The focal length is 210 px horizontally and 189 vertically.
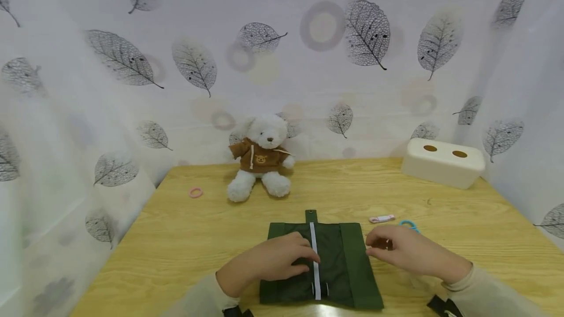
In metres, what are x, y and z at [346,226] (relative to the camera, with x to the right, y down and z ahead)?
(0.154, 0.184, 0.506)

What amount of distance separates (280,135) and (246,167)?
0.144 meters

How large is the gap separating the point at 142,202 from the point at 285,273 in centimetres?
49.1

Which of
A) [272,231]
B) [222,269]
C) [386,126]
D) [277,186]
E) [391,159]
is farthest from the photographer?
[391,159]

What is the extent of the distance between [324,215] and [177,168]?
21.22 inches

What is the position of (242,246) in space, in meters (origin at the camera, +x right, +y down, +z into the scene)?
(-0.094, 0.230, 0.493)

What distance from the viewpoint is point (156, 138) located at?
0.667m

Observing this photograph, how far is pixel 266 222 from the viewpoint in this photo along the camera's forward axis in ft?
1.763

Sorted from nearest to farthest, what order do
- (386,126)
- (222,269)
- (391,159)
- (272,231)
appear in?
(222,269)
(272,231)
(386,126)
(391,159)

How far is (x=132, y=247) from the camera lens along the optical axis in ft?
1.634

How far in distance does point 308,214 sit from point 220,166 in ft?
1.242

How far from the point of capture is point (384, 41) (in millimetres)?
481

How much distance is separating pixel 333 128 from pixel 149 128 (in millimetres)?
568

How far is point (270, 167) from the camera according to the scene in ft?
2.090

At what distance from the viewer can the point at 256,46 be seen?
50.3 centimetres

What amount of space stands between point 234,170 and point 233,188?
163mm

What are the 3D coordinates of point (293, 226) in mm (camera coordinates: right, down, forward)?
(28, 190, 521)

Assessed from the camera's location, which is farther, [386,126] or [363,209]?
[386,126]

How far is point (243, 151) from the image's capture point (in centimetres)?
60.9

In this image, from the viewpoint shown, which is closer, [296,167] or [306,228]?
[306,228]

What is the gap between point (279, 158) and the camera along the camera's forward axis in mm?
638

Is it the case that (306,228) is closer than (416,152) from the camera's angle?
Yes

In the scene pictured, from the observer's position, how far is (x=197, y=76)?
0.544 m
